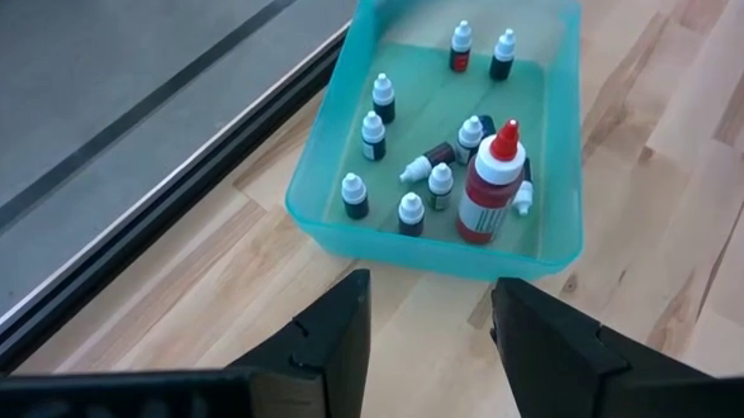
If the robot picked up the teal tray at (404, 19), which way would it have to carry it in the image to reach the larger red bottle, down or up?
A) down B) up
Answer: A
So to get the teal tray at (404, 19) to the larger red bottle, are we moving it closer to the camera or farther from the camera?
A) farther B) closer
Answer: B
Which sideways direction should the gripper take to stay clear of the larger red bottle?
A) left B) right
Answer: A
